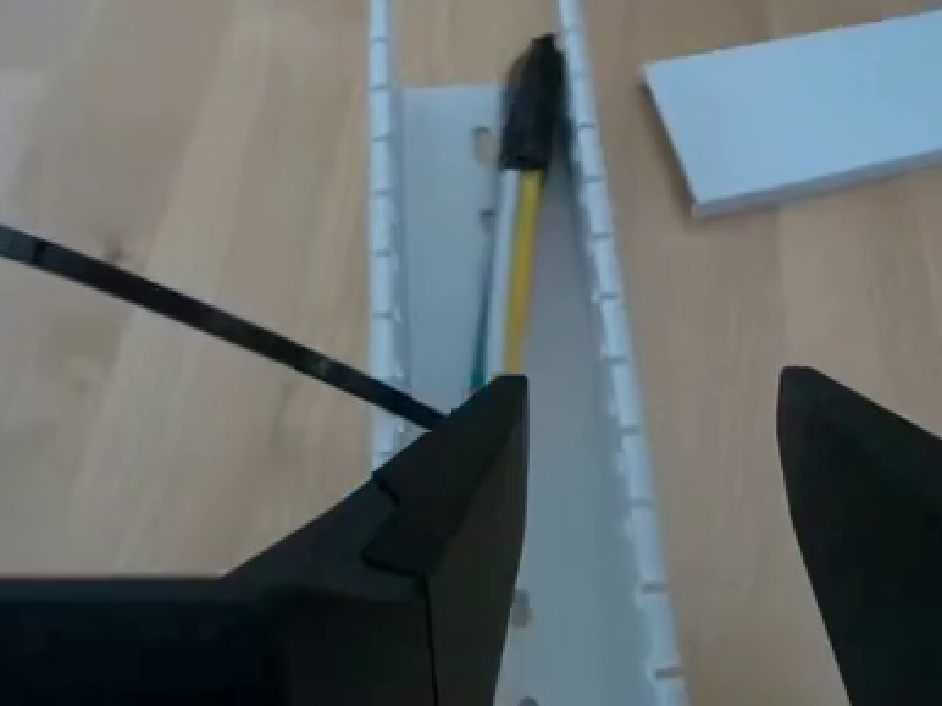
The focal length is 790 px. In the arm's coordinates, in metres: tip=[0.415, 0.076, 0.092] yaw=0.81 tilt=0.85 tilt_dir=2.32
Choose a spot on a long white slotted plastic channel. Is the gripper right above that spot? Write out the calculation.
Long white slotted plastic channel: at (594, 641)
Where the gripper would land: (615, 490)
Gap right in the image ≈ -0.001 m
Gap up in the image ≈ -0.023 m
Image right, in the arm's axes = (cos(yaw), sin(yaw)) = (cos(0.81), sin(0.81)) = (0.689, 0.724)
Image up, in the arm's axes = (-sin(yaw), cos(yaw)) = (-0.724, 0.689)
Move = gap right · image right + gap up · image up = -0.001 · (0.689, 0.724) + (-0.023) · (-0.724, 0.689) = (0.016, -0.017) m
Goal = tip + move = (0.415, 0.076) + (0.016, -0.017) = (0.431, 0.059) m
Distance to move = √(0.016² + (-0.017)²) = 0.023 m
Lined up (within 0.02 m)? 0.023 ≥ 0.02, so no
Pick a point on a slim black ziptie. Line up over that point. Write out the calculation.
Slim black ziptie: at (289, 353)
Where the gripper would land: (615, 490)
Gap right in the image ≈ -0.059 m
Gap up in the image ≈ 0.018 m
Image right, in the arm's axes = (cos(yaw), sin(yaw)) = (cos(0.81), sin(0.81)) = (0.689, 0.724)
Image up, in the arm's axes = (-sin(yaw), cos(yaw)) = (-0.724, 0.689)
Move = gap right · image right + gap up · image up = -0.059 · (0.689, 0.724) + 0.018 · (-0.724, 0.689) = (-0.054, -0.030) m
Goal = tip + move = (0.415, 0.076) + (-0.054, -0.030) = (0.361, 0.046) m
Distance to move = √((-0.054)² + (-0.030)²) = 0.062 m
Already lined up (within 0.02 m)? 0.062 ≥ 0.02, so no
